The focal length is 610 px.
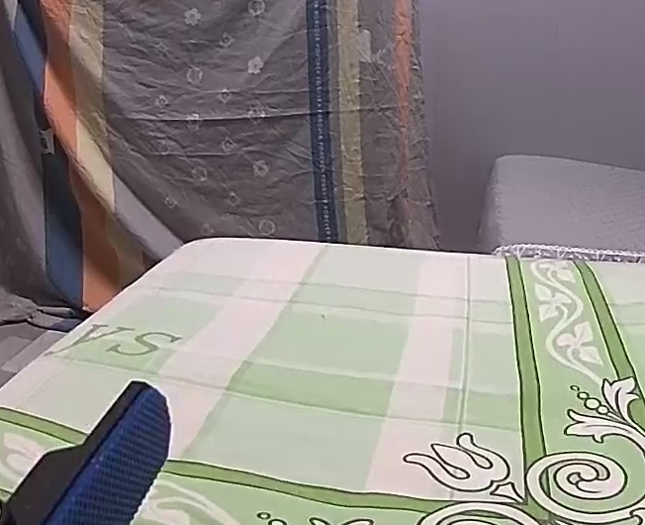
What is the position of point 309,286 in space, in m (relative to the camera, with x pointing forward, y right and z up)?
(0.649, -0.014, -0.026)

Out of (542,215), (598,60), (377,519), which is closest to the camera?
(377,519)

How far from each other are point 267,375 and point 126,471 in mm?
387

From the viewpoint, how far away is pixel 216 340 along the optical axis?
537mm

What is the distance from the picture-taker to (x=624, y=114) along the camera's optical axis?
1858 millimetres

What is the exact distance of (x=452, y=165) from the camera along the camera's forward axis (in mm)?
2063

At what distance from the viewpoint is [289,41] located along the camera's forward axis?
1523 millimetres

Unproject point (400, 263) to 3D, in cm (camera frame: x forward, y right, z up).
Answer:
(70.3, 9.0, -0.2)

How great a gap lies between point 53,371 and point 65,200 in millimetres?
1486

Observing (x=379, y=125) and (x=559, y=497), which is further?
(x=379, y=125)

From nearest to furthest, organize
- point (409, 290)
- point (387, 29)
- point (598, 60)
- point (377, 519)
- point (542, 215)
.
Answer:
point (377, 519)
point (409, 290)
point (542, 215)
point (387, 29)
point (598, 60)

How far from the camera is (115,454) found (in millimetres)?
95

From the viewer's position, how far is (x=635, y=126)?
1.86 m

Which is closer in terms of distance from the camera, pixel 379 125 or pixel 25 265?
pixel 379 125

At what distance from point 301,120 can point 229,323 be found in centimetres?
109.8

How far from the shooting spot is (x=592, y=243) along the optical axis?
1.16 meters

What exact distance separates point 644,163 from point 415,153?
2.957ft

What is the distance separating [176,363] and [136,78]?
136.3 cm

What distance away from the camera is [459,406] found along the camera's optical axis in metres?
0.44

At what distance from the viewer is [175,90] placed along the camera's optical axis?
1.63 metres

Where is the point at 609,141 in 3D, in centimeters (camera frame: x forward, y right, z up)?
(190.2, 98.4, 41.3)

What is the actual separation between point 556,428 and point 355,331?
8.32 inches

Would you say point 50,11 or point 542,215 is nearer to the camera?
point 542,215
